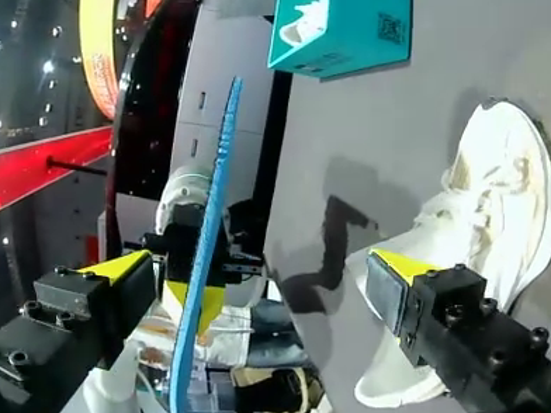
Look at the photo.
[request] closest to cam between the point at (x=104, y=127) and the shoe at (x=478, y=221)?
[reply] shoe at (x=478, y=221)
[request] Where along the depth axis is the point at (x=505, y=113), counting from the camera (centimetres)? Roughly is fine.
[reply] 18
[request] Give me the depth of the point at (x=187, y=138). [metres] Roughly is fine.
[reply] 2.48
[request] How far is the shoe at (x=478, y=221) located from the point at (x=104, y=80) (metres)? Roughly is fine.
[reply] 6.28
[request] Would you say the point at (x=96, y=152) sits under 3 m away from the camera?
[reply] Nope
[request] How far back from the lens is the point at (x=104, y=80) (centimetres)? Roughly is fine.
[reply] 480
